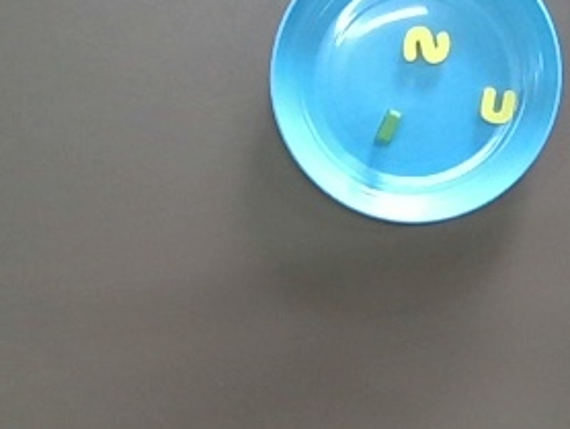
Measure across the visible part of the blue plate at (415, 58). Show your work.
Real size ~ 19.6 cm
Opposite edges: (271, 76), (560, 76)
Size in pixels = 560 - 271 = 289 px
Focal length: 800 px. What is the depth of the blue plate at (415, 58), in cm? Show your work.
Depth = focal length * real size / size in pixels = 800 * 19.6 / 289 = 54.3 cm
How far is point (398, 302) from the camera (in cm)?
57.9
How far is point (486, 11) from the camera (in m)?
0.549
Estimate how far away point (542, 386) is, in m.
0.586
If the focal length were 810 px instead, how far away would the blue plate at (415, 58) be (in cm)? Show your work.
Depth = focal length * real size / size in pixels = 810 * 19.6 / 289 = 54.9 cm
